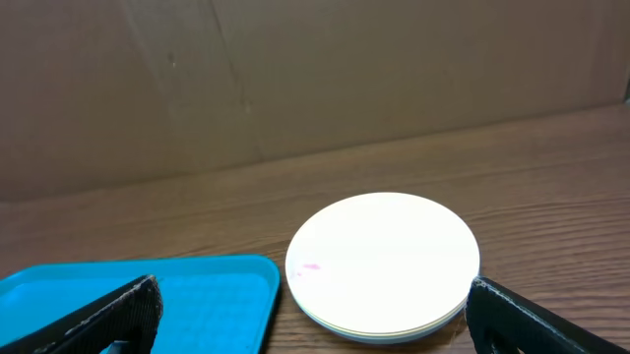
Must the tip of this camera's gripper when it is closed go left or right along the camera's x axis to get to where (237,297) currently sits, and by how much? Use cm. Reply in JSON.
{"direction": "left", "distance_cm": 7.8}

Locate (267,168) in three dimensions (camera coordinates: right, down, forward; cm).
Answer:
(-8.7, -1.4, 62.4)

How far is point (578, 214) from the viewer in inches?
13.33

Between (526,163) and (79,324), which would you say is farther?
(526,163)

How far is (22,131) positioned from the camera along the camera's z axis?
26.12 inches

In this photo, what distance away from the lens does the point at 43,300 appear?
397mm

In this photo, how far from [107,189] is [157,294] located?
0.737 meters

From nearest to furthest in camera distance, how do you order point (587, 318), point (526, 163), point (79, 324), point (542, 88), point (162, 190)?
1. point (79, 324)
2. point (587, 318)
3. point (526, 163)
4. point (542, 88)
5. point (162, 190)

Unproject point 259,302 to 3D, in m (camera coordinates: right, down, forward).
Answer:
(-0.054, 0.129, 0.323)

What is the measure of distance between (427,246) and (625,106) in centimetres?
48.6

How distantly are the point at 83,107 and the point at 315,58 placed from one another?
0.468m

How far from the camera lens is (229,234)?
45.0 centimetres

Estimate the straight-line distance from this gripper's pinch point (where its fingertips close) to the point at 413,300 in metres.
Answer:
0.211

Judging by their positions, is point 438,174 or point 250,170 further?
point 250,170

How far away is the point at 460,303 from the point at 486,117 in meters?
0.426

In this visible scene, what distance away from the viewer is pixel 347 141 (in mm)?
616

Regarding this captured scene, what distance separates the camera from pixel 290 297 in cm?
32.3

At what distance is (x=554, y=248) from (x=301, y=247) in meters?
0.250

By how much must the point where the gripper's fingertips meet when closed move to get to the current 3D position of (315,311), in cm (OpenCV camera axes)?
(0.3, 8.2, 17.9)

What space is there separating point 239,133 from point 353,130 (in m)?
0.221

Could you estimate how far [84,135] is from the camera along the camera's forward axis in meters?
0.656

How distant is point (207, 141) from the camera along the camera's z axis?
63.9 cm

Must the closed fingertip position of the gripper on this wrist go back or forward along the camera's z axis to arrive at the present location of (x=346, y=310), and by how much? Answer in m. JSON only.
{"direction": "forward", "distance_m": 0.181}

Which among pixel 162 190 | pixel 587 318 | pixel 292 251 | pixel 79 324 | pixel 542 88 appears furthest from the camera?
pixel 162 190

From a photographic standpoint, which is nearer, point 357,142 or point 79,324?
point 79,324

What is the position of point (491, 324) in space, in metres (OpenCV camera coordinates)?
(0.047, 0.039, 0.082)

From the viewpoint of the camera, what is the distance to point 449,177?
458 millimetres
